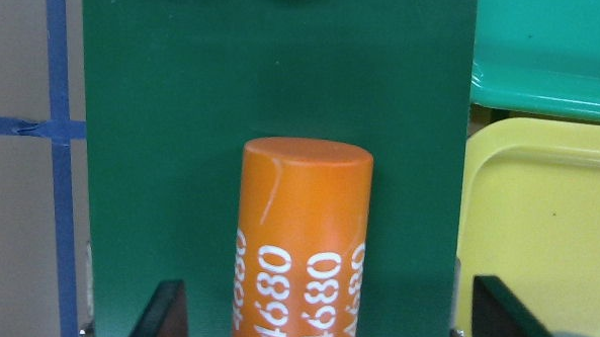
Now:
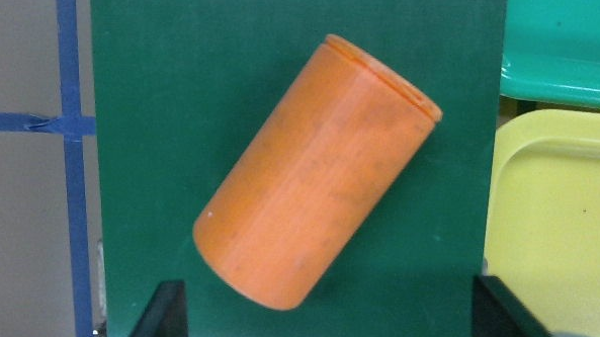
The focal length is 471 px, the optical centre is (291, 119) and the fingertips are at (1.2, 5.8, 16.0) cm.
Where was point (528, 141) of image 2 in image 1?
[501, 147]
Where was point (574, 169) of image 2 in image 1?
[545, 175]
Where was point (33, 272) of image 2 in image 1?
[19, 274]
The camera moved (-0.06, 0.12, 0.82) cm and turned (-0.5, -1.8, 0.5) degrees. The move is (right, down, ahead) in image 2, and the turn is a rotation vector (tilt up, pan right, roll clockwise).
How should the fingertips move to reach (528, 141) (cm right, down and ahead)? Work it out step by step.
Match in image 1: (501, 147)
Lens distortion: small
With the camera's turn undone = (501, 147) rotated by (0.5, 1.8, -0.5) degrees = (519, 141)
Parallax in x = 519 − 528 = -9 px, too small to triangulate
Depth ≈ 21.6 cm
Right of the camera = (x − centre x) × depth ÷ focal length = (528 − 291) × 21.6 ÷ 471 = 10.9 cm
Down from the camera = (y − centre y) × depth ÷ focal length = (141 − 119) × 21.6 ÷ 471 = 1.0 cm
Offset = (right, down, depth) − fingertips = (10.9, 1.0, 21.6) − (1.2, 5.8, 16.0) = (9.7, -4.8, 5.6) cm
Between the fingers? no
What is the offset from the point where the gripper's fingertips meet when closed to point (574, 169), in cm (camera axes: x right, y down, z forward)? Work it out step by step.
Match in image 1: (545, 175)
Lens distortion: small
With the camera's turn undone = (545, 175) rotated by (0.5, 1.8, -0.5) degrees = (565, 169)
Parallax in x = 565 − 574 = -9 px, too small to triangulate
Depth ≈ 24.7 cm
Right of the camera = (x − centre x) × depth ÷ focal length = (574 − 291) × 24.7 ÷ 471 = 14.8 cm
Down from the camera = (y − centre y) × depth ÷ focal length = (169 − 119) × 24.7 ÷ 471 = 2.6 cm
Offset = (right, down, depth) − fingertips = (14.8, 2.6, 24.7) − (1.2, 5.8, 16.0) = (13.6, -3.2, 8.7) cm
Between the fingers? no
